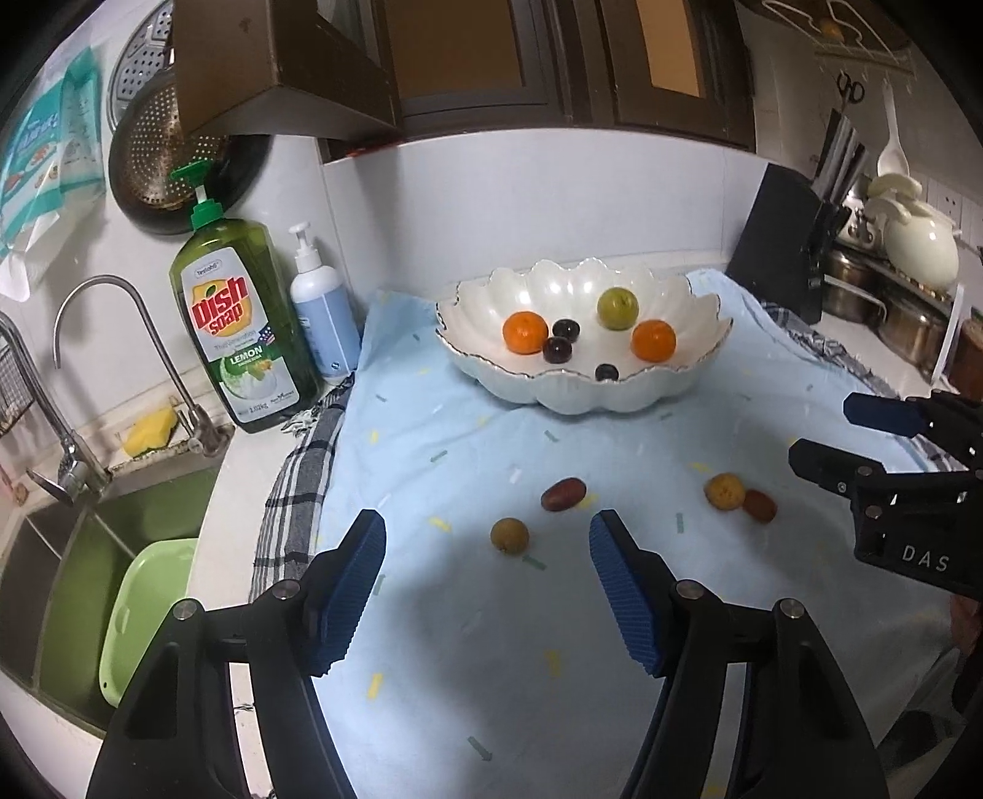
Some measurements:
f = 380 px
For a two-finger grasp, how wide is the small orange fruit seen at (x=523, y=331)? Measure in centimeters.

4.7 cm

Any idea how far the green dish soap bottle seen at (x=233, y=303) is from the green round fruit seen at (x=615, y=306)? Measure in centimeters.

The distance is about 38.9 cm.

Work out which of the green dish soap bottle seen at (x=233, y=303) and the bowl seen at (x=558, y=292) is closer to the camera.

The green dish soap bottle is the nearer one.

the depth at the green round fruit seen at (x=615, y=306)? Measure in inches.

Approximately 15.1 in.

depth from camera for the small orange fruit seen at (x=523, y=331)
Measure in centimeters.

I'd say 37.0 cm.

